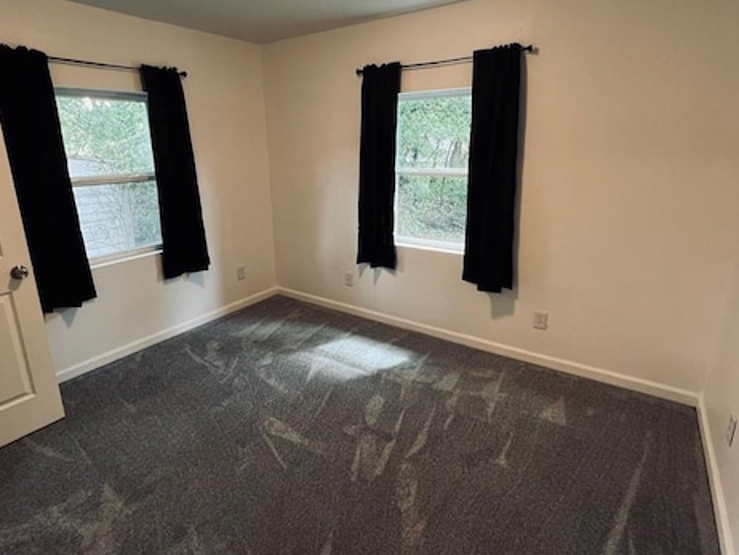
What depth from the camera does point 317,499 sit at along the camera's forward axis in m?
1.81

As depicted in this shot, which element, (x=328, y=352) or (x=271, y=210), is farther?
(x=271, y=210)

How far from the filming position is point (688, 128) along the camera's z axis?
7.02 ft

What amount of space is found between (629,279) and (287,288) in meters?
2.87

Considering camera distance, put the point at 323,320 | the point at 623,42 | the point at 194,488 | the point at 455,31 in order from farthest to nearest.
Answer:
the point at 323,320
the point at 455,31
the point at 623,42
the point at 194,488

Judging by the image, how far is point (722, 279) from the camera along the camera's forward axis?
2243 mm

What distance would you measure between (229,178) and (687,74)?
10.3 ft

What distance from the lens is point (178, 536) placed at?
163 centimetres

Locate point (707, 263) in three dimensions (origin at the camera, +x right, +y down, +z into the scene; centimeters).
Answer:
(176, -9, 226)

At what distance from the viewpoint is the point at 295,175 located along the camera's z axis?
367 cm

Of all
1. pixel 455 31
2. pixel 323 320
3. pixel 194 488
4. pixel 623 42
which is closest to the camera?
pixel 194 488

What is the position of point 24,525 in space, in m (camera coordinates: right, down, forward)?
(-1.40, 1.00, 1.66)

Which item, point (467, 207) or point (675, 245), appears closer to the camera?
point (675, 245)

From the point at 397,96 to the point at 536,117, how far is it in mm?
968

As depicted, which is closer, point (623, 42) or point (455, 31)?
point (623, 42)

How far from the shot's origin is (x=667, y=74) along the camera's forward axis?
6.96 ft

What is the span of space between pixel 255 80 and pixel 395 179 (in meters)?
1.62

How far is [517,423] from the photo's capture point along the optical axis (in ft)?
7.64

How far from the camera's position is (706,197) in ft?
7.14

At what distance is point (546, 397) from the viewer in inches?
100

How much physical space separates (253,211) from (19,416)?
7.43 feet

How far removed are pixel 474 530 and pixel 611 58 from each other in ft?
7.93

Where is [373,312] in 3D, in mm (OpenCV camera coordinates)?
(20, 291, 3607)
